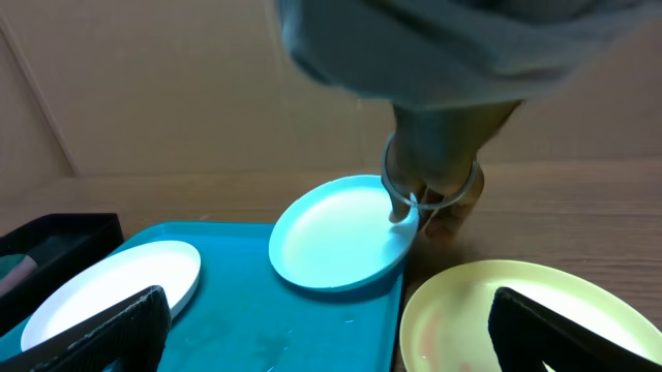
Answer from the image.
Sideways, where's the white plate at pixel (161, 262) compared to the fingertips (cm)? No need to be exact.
left 22
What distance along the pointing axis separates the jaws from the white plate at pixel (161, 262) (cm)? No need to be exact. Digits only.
28
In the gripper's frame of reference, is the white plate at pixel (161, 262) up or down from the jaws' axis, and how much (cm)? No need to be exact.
down 21
